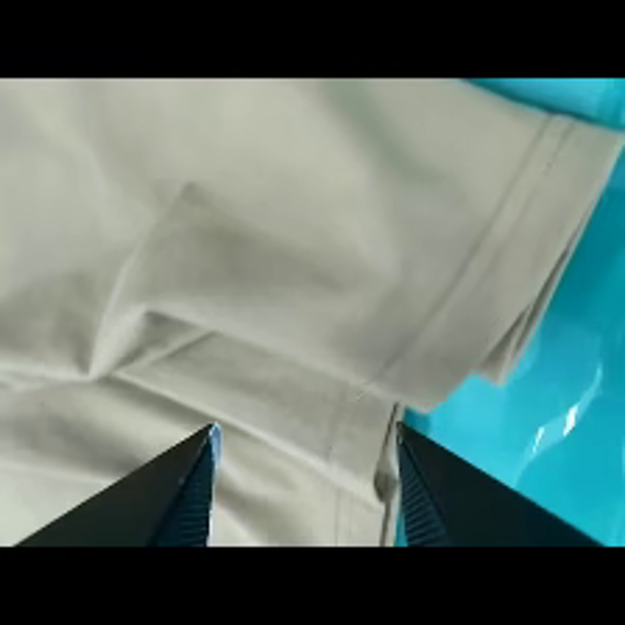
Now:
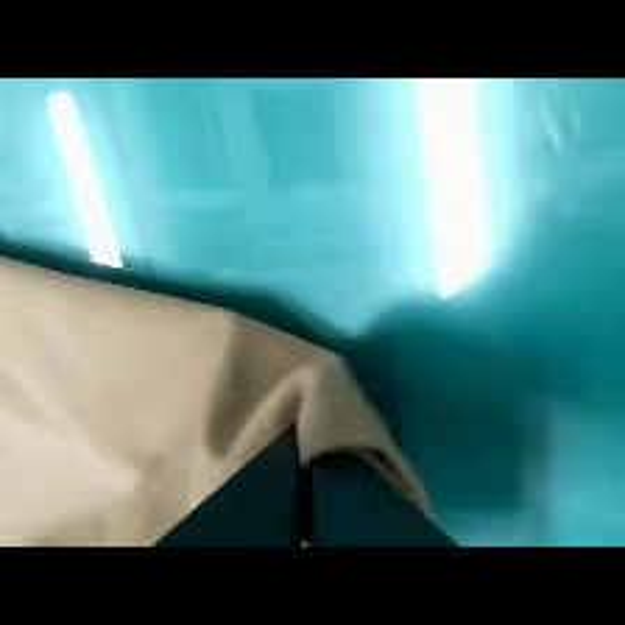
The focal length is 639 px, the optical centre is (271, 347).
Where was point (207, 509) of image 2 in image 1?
on the gripper
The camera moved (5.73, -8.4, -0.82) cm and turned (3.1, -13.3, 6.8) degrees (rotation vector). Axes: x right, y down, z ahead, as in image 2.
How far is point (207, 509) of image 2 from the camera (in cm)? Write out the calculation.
Same point in image 1: it moves with the camera, so can't triangulate
Depth ≈ 11.5 cm
